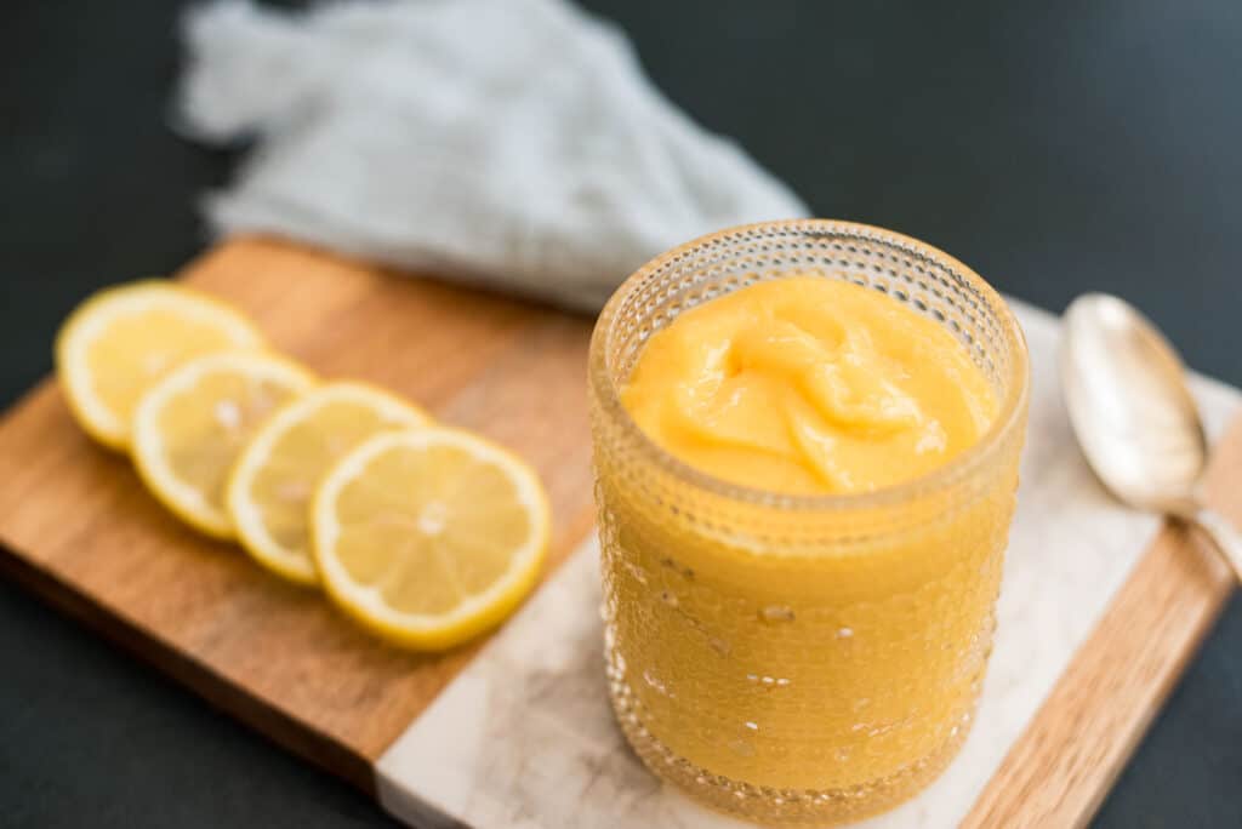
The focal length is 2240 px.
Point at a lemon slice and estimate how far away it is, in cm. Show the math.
Location: (429, 533)
Endpoints: (313, 541), (547, 529)
Size in pixels = sqrt((547 - 313)^2 + (541 - 529)^2) = 234 px
Physical size ≈ 5.3 cm
Distance = focal length * physical size / size in pixels = 2240 * 5.3 / 234 = 50.7 cm
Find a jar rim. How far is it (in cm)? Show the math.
Location: (820, 502)
Endpoints: (588, 364), (1029, 386)
Size in pixels = sqrt((1029 - 588)^2 + (386 - 364)^2) = 442 px
Physical size ≈ 8.1 cm
Distance = focal length * physical size / size in pixels = 2240 * 8.1 / 442 = 41.0 cm
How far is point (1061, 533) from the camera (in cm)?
51.1
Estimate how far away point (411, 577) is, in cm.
50.3
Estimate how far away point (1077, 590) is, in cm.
49.9
